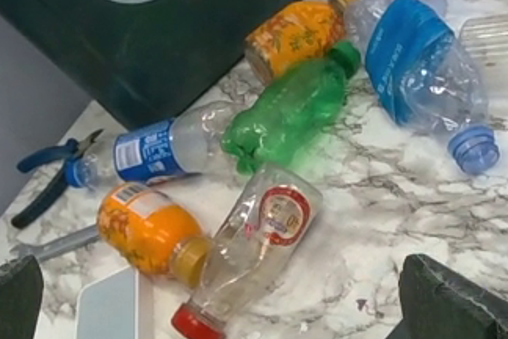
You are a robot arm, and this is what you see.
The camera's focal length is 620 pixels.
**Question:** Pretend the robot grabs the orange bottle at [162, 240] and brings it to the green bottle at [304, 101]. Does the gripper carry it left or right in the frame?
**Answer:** right

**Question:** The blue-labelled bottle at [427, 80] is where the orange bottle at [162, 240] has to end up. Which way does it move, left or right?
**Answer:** right

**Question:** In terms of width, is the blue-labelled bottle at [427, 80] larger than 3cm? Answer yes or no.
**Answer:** yes

